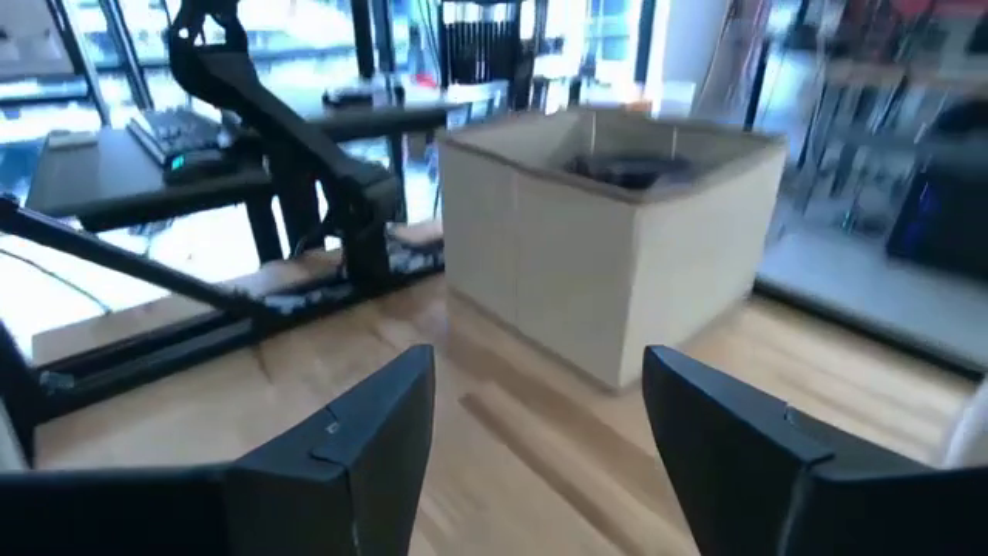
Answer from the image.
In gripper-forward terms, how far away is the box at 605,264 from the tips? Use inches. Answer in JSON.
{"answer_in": 13.2}
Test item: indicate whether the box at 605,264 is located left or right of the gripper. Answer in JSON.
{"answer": "right"}
